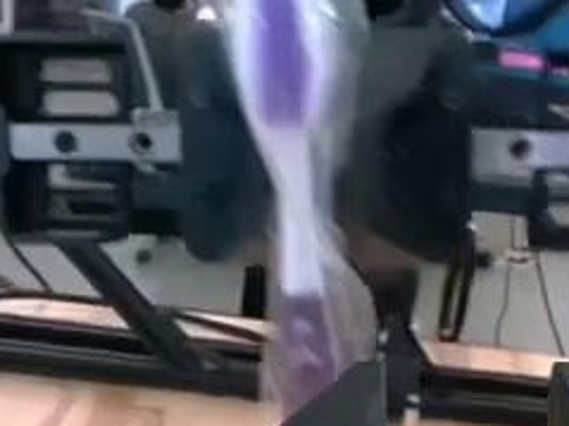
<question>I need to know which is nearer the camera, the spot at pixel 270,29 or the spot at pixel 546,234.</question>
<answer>The spot at pixel 270,29</answer>
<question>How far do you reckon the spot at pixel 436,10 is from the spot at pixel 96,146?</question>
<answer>4.1 in</answer>
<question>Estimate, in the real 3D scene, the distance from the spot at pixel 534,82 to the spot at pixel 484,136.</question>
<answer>0.9 in</answer>
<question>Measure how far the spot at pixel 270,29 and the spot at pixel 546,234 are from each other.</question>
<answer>5.4 in</answer>
